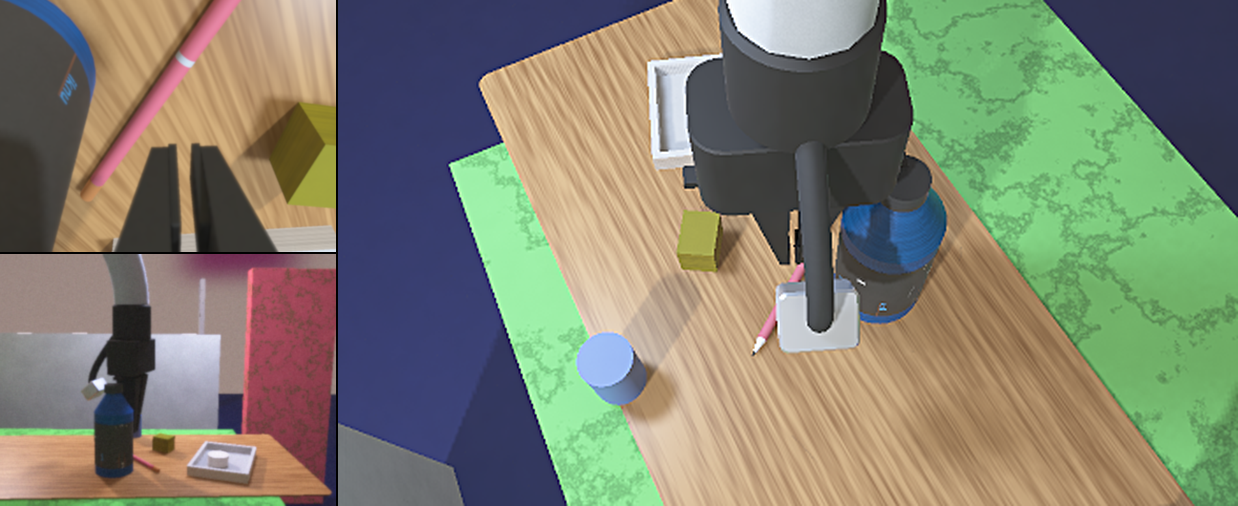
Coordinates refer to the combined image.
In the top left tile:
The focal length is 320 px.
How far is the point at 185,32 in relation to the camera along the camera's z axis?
0.12 meters

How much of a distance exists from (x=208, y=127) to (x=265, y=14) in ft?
0.18

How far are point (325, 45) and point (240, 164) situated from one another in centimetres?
6.8

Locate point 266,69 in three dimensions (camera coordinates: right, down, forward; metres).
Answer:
(0.040, -0.023, 0.129)

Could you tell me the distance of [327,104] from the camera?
0.463 ft

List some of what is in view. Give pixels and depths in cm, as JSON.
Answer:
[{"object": "pen", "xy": [173, 75], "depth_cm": 12.1}, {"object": "block", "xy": [324, 155], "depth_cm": 12.1}]

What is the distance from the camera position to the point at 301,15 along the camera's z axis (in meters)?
0.12

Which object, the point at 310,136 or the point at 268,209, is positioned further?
the point at 268,209

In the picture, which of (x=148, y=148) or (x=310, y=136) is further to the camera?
(x=148, y=148)

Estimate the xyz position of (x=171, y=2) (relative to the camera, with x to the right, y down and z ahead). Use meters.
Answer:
(0.001, -0.043, 0.111)

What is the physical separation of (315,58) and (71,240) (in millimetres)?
169

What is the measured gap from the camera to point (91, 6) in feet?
0.36

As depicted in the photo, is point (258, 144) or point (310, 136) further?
point (258, 144)

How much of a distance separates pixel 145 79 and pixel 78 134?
0.04m

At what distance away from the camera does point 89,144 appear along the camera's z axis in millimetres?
150

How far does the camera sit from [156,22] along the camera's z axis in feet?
0.38

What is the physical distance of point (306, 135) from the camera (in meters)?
0.13

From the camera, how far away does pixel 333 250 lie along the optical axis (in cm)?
18.8
